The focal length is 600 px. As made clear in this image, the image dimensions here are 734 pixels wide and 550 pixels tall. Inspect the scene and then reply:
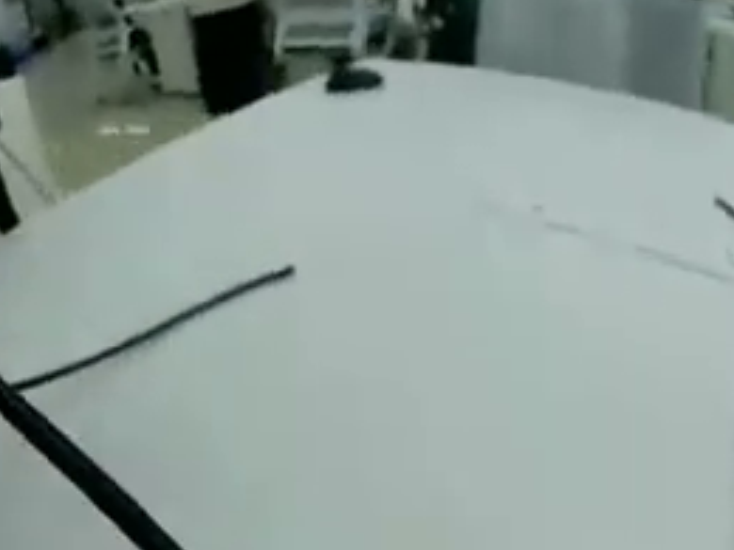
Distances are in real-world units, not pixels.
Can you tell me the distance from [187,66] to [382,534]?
13.415 feet

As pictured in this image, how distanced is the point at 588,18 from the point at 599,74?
0.113m

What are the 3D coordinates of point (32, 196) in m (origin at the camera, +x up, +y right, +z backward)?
(0.330, -1.205, -1.938)

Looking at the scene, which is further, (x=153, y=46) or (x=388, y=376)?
(x=153, y=46)

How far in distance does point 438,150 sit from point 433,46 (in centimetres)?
199.1

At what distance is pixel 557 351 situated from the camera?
15.18 inches

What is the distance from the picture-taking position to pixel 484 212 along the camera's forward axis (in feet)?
1.852

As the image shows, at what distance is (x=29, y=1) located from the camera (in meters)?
4.521

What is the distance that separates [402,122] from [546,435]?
588 mm

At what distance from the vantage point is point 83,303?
0.455m

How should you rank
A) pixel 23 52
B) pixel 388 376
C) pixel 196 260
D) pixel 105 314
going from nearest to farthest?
pixel 388 376
pixel 105 314
pixel 196 260
pixel 23 52

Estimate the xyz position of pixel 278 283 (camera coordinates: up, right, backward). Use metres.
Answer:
(-0.006, -0.069, -0.467)

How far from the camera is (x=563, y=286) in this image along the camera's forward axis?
452mm

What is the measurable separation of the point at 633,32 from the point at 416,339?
91.5 cm

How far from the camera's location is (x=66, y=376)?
375mm

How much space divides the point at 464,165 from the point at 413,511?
47.3cm

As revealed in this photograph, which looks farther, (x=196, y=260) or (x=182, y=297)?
(x=196, y=260)

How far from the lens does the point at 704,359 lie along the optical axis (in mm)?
374

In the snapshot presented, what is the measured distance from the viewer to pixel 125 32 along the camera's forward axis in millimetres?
3937

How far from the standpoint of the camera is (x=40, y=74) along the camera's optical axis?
4617 mm

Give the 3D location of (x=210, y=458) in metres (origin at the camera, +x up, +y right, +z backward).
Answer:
(-0.100, -0.086, -0.310)

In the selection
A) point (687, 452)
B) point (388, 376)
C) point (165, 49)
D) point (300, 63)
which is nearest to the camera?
point (687, 452)

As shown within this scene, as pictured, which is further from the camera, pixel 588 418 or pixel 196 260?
pixel 196 260
